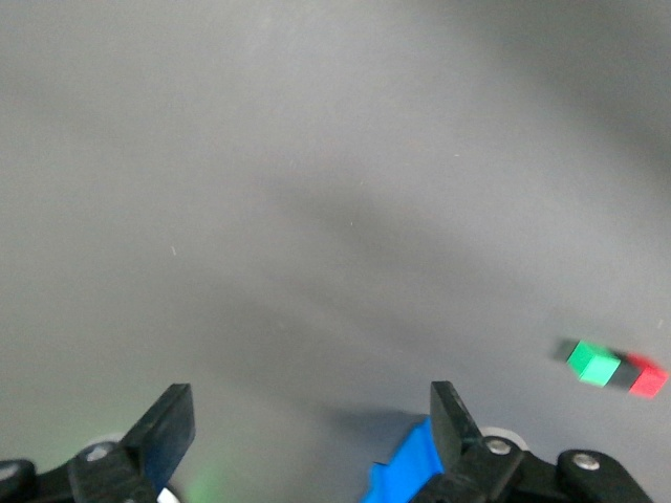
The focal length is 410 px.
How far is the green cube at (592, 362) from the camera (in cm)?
53.3
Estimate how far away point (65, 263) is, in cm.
48.9
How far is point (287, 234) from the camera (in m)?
0.471
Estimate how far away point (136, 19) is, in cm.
39.0
